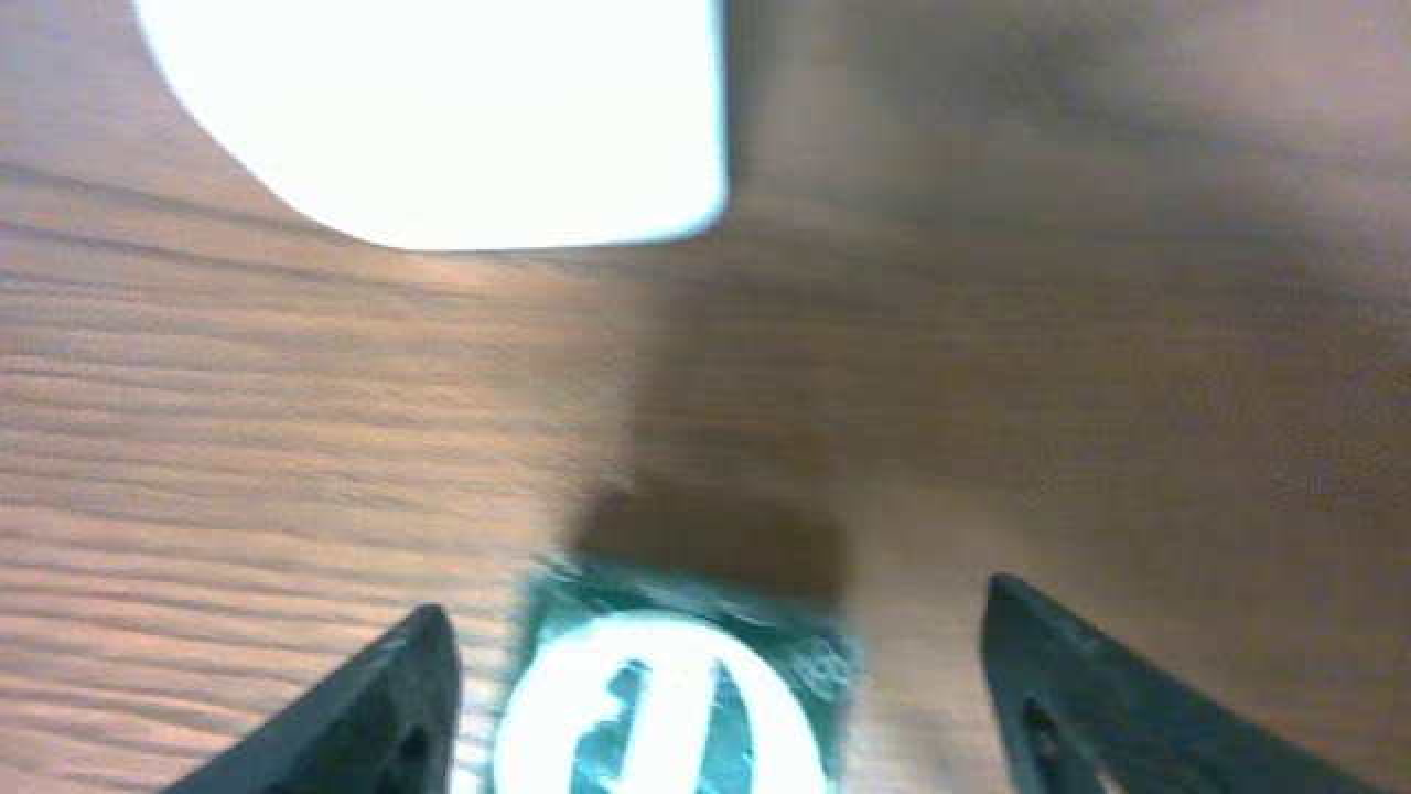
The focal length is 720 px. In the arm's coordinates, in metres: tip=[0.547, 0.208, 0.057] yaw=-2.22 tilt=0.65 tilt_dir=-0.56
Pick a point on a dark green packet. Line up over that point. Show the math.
Dark green packet: at (746, 680)
Going straight down, the gripper lands at: (713, 624)
Error right in the picture ≈ 0.007 m
Error up in the picture ≈ -0.010 m
Picture right, in the arm's axes = (cos(yaw), sin(yaw)) = (cos(-2.22), sin(-2.22)) = (-0.605, -0.797)
Picture up, in the arm's axes = (-sin(yaw), cos(yaw)) = (0.797, -0.605)
Move = error right * picture right + error up * picture up = 0.007 * (-0.605, -0.797) + (-0.010) * (0.797, -0.605) = (-0.012, 0.000) m
Goal = tip + move = (0.547, 0.208) + (-0.012, 0.000) = (0.535, 0.208) m
Length of the move = sqrt((-0.012)^2 + 0.000^2) = 0.012 m
Lined up to begin with (within 0.02 m)? 0.012 < 0.02, so yes
